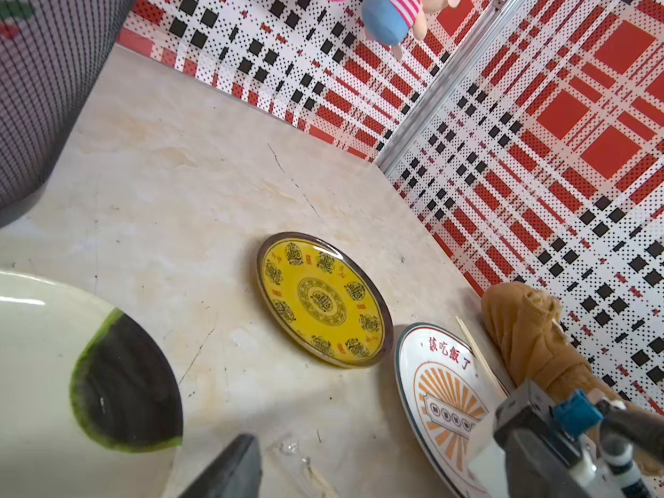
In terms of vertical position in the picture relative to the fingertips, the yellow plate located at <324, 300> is further up.
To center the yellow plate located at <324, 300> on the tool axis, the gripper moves 0.055 metres to the left and 0.113 metres down.
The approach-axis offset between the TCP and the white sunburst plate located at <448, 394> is 0.208 metres.
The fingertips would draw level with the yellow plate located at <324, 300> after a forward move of 0.227 metres.
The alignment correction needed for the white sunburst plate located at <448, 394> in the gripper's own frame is 0.070 metres to the right and 0.209 metres down.
